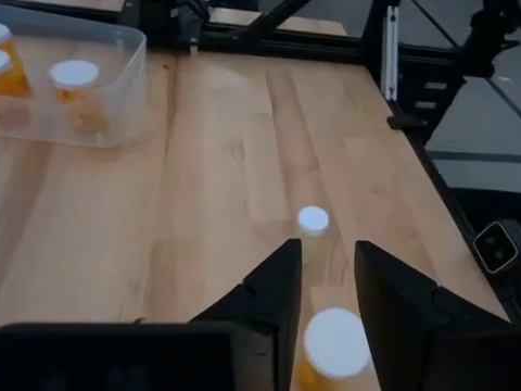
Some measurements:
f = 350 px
If the camera focused exactly on the bottle @ [74, 74], would the large white cap @ [337, 348] be blurred because it lies behind the focus or in front of the focus?
in front of the focus
To slide the bottle @ [74, 74] away from the centre of the photo, which side of it should I push, left or right?
right
Which would a lidar pulse from the camera bounce back from later: the large white cap @ [337, 348] or the bottle @ [74, 74]?
the bottle
After turning the image 90 degrees counterclockwise, is the large white cap @ [337, 348] above or below the bottle @ [74, 74]?
above
Discarding the one that sits higher in the picture, which of the bottle @ [74, 74] or the large white cap @ [337, 348] is kept?
the large white cap
